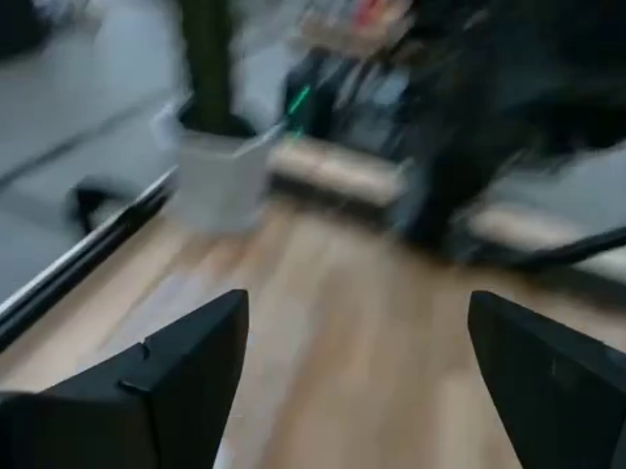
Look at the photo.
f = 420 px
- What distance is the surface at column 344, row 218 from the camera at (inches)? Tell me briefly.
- Estimated at 25.8 inches.
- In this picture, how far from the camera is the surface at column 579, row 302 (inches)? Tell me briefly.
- Depth: 23.4 inches.
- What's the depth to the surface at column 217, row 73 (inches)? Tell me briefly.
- Depth: 18.3 inches.
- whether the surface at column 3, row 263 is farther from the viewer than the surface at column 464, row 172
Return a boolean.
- true
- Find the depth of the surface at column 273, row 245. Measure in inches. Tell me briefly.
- Around 23.0 inches.
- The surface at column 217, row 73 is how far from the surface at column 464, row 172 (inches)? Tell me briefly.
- Just about 12.7 inches.
